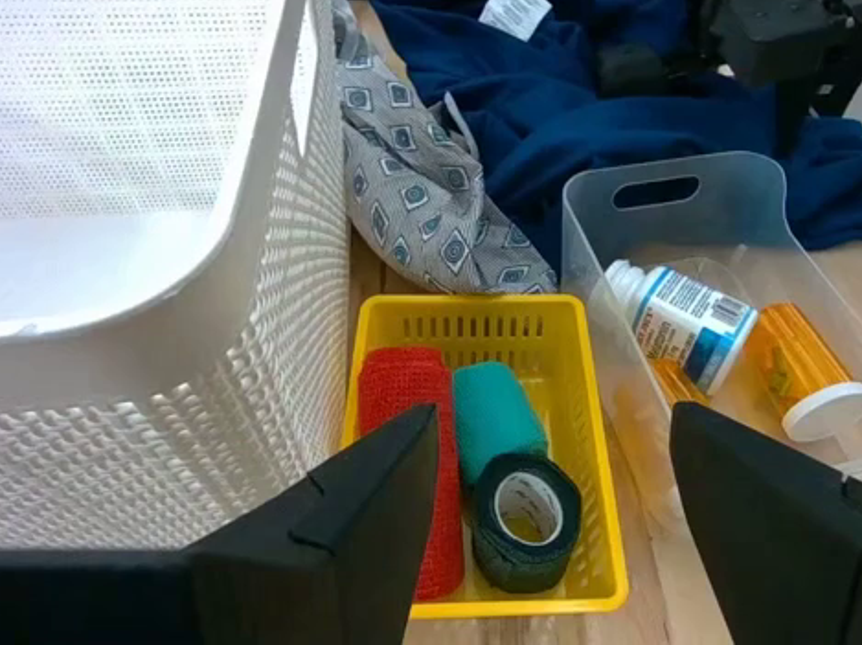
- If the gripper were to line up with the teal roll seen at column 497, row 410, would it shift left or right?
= left
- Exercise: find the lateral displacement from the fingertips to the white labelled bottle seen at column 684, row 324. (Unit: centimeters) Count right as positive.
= 8.6
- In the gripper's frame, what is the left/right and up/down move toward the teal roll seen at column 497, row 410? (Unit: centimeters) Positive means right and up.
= -1.4, -8.1
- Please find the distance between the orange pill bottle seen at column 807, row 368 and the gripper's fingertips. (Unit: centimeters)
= 26.1
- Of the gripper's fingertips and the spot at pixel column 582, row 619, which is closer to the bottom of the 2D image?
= the spot at pixel column 582, row 619
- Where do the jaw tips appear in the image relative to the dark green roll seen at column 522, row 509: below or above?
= above
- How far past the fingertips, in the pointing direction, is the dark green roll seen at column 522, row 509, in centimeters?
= 11.9
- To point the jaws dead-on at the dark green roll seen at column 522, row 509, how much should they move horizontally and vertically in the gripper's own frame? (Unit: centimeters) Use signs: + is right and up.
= -0.3, -10.9
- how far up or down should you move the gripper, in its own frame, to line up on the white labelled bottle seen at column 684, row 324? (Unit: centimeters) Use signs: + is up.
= -5.5
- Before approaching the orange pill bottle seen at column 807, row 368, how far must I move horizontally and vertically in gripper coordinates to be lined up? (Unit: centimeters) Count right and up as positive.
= 15.3, -7.8
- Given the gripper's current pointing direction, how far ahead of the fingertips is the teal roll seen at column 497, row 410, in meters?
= 0.156
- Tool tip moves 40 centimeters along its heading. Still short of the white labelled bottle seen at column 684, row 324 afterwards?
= no
